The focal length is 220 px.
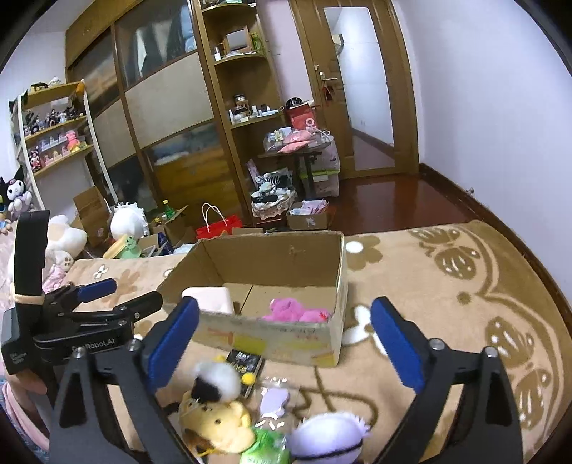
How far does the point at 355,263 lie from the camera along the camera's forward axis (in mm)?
387

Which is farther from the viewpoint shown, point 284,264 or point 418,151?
point 418,151

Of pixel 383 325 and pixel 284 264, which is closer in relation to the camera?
pixel 383 325

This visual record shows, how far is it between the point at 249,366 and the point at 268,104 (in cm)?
150.7

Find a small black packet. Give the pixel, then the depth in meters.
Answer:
(245, 362), 0.252 meters

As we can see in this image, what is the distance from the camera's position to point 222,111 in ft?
3.670

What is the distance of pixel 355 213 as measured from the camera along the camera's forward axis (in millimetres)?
1461

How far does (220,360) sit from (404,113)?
2.116m

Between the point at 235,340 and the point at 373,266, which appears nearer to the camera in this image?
the point at 235,340

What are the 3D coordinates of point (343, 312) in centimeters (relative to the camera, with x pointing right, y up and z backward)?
(7.6, -9.9, -27.1)

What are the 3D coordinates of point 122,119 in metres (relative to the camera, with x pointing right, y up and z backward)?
(-1.201, 0.869, -1.115)

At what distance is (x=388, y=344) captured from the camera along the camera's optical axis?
8.5 centimetres

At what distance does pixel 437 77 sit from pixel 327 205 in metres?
1.388

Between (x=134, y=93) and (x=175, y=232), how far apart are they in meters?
1.061

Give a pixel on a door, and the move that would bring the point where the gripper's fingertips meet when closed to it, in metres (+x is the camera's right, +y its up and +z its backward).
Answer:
(361, 89), offset (0.651, 1.297, -1.366)

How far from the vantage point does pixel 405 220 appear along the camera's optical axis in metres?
1.275

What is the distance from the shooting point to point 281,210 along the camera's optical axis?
4.369ft

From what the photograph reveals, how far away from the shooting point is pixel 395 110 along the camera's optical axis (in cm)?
152.3

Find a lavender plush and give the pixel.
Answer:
(327, 437)

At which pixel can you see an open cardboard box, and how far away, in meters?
[286, 343], 0.219 meters

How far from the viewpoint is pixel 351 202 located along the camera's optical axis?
62.84 inches

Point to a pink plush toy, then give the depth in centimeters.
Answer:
(293, 311), 28.1 centimeters

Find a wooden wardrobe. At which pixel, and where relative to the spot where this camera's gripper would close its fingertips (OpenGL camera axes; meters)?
(168, 118), offset (-0.761, 0.812, -1.010)
